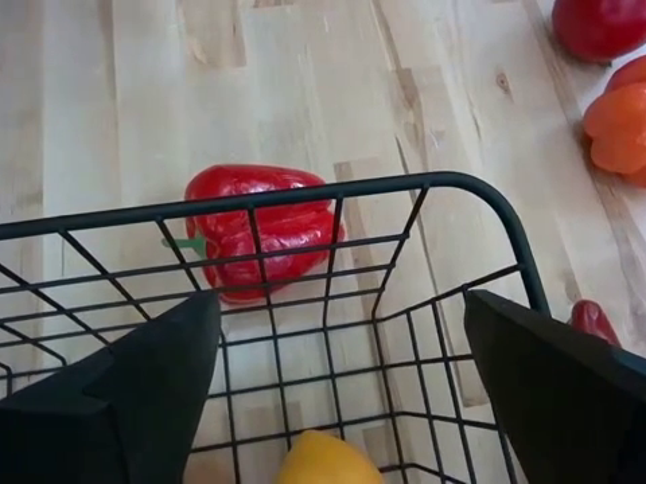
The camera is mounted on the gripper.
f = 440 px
**Looking at this photo, is the spot at pixel (x=403, y=32) or the spot at pixel (x=393, y=362) farther from where the picture was taken?**
spot at pixel (x=403, y=32)

**Give me the direct distance from the spot at pixel (x=602, y=30) to the spot at pixel (x=403, y=32). In cm, please. Number only.**
12.4

**What depth does the camera see the spot at pixel (x=473, y=144) at (cm)? Number only.**
28.5

